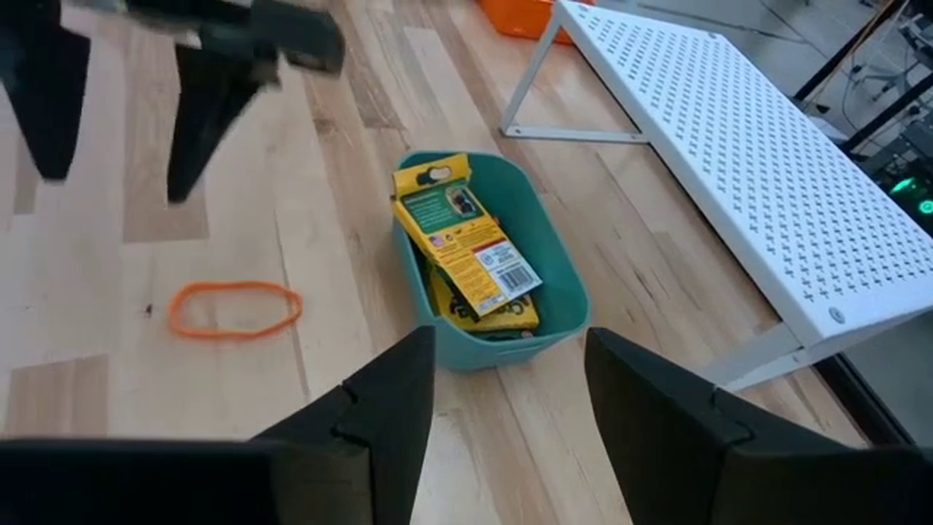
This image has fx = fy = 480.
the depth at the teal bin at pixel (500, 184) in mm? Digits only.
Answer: 371
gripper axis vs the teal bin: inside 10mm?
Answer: no
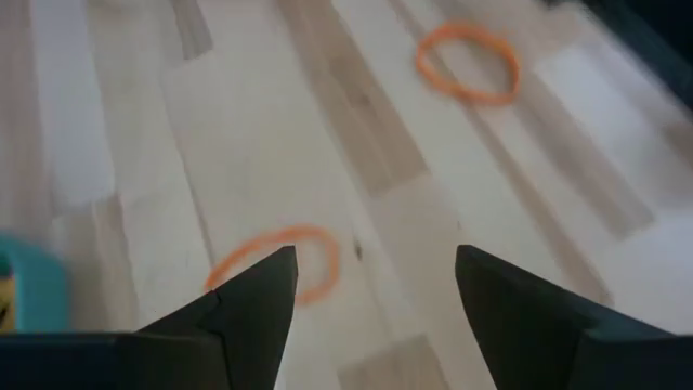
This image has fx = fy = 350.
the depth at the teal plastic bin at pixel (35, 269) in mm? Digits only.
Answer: 174
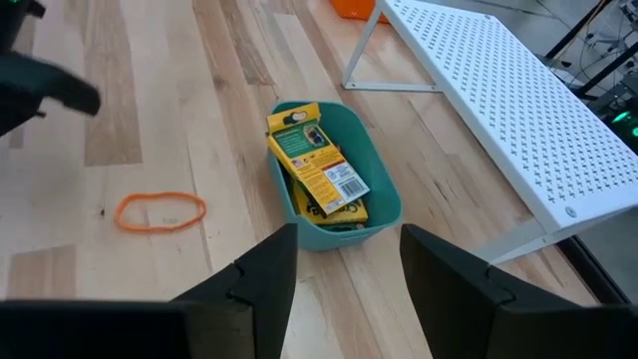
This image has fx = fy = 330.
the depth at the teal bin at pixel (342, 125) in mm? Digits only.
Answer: 370
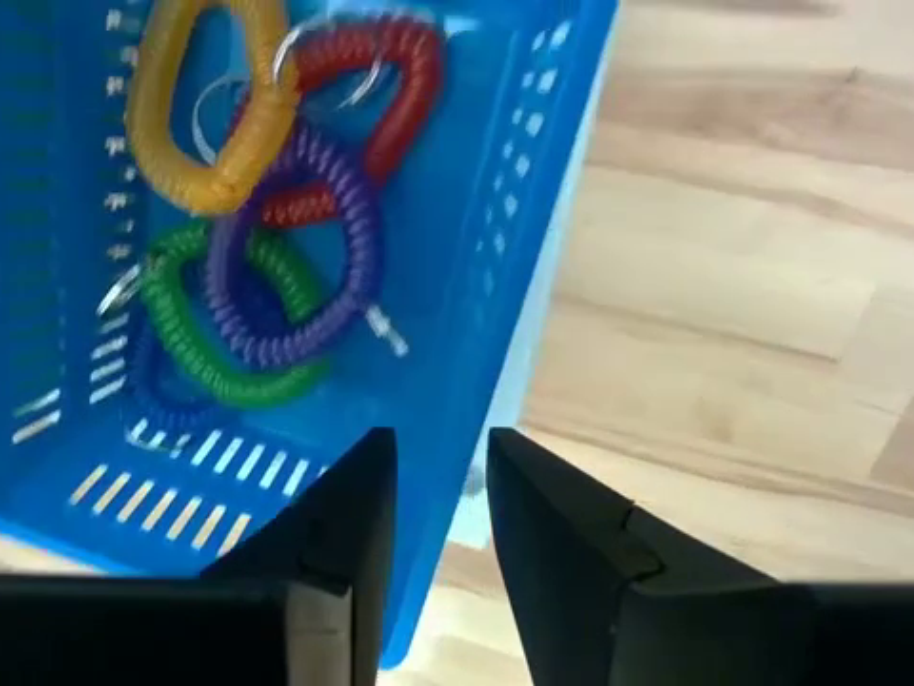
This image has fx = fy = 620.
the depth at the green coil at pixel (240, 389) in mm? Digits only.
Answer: 184
